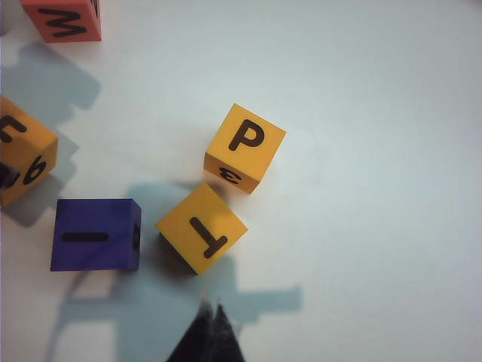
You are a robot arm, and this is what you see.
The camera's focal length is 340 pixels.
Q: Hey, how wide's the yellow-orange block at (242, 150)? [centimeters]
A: 4.9 centimeters
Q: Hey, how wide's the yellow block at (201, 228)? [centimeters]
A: 4.9 centimeters
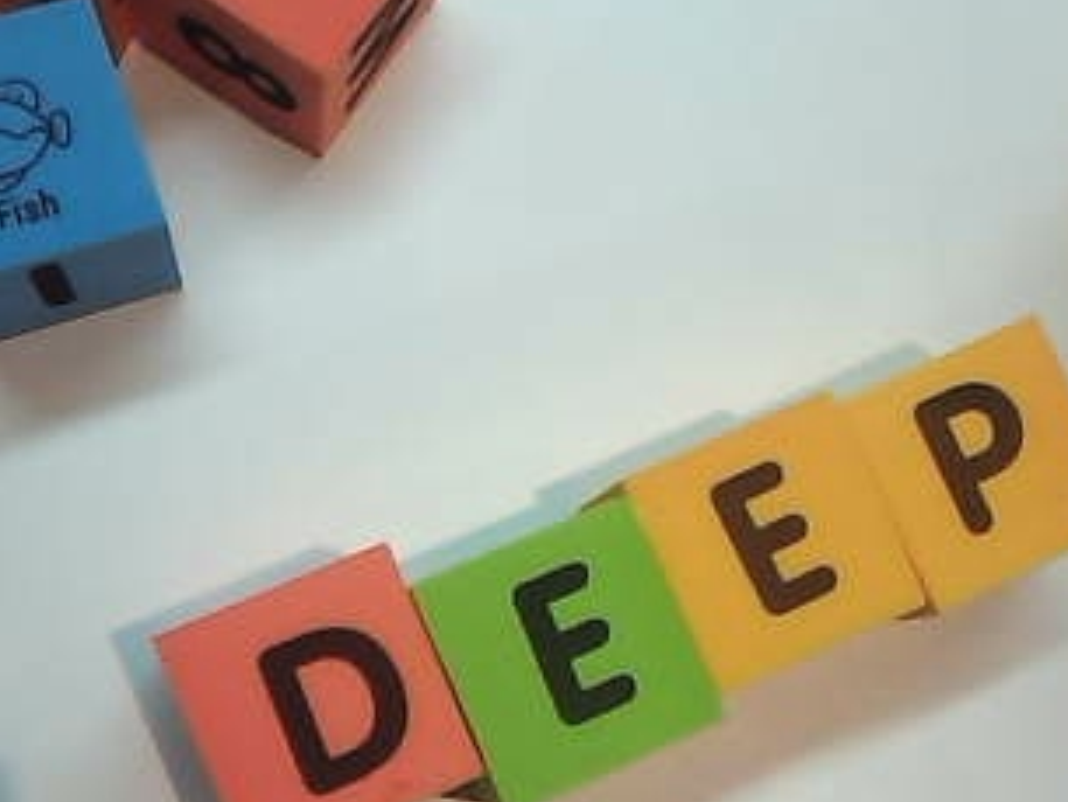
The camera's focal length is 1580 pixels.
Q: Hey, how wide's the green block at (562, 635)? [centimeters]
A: 4.7 centimeters
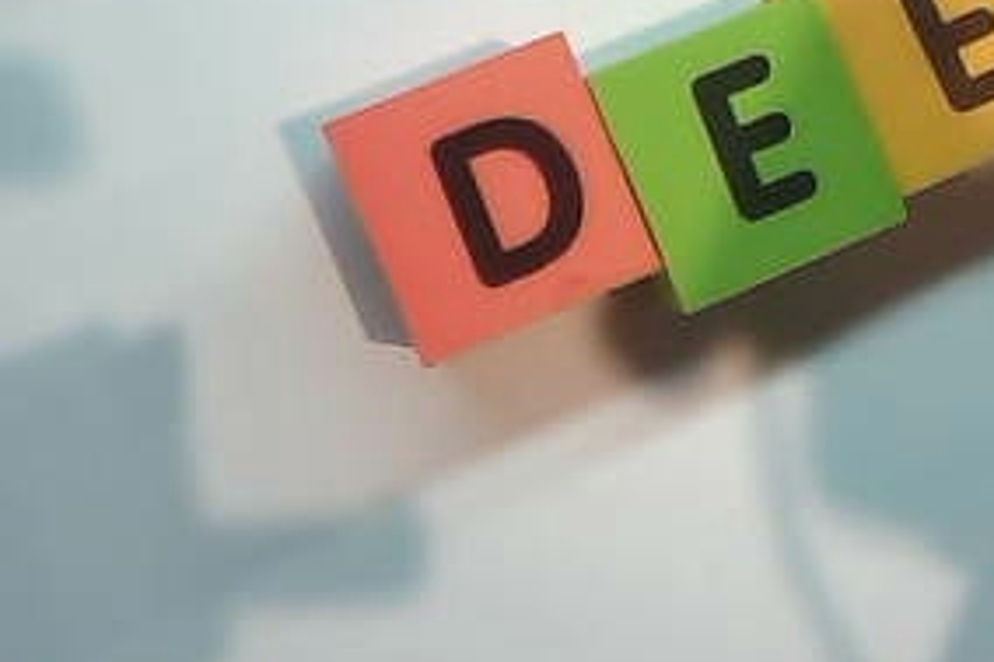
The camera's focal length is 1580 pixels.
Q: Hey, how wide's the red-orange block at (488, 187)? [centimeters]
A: 4.9 centimeters
